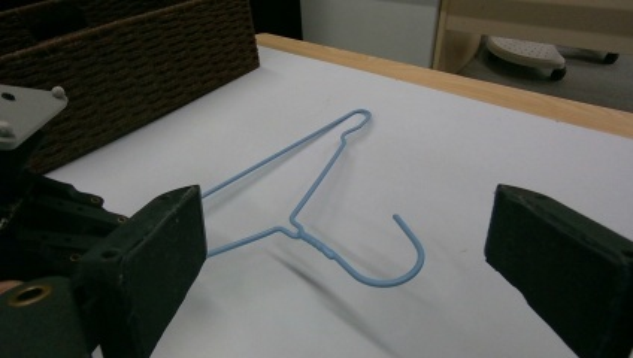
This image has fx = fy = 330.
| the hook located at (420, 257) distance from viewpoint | 24.4 cm |
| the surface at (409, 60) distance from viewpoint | 150.3 cm |
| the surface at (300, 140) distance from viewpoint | 36.9 cm |
